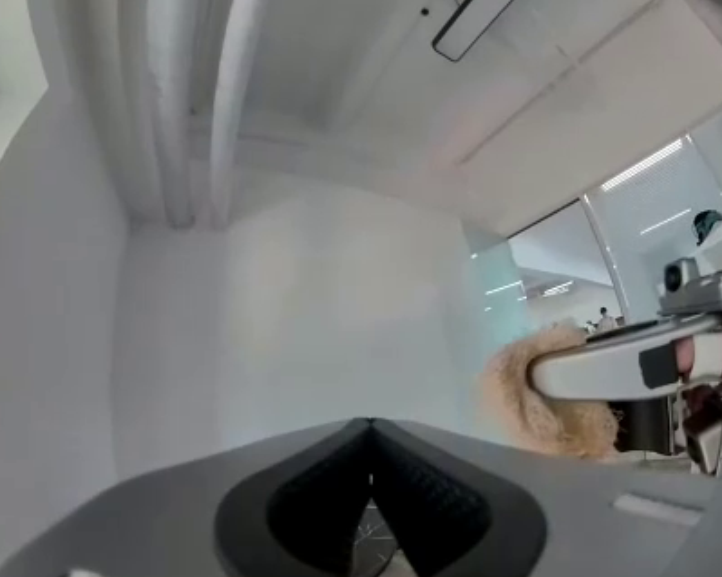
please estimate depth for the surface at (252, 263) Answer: Around 1.53m
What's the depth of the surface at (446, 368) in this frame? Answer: Around 1.89m
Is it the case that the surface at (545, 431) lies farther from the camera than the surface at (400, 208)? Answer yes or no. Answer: No
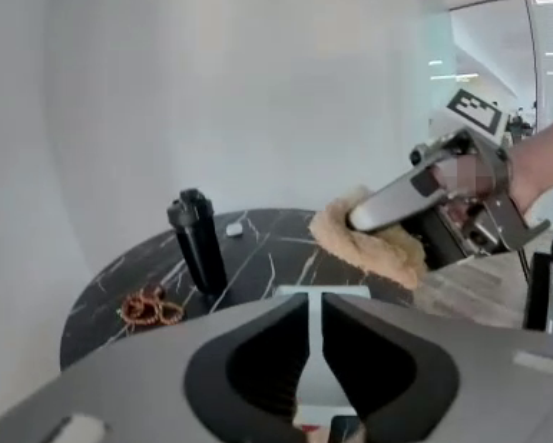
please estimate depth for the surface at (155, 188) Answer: Around 0.95m
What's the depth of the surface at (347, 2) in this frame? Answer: Around 0.91m
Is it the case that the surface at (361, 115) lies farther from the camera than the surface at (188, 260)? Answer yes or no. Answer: Yes
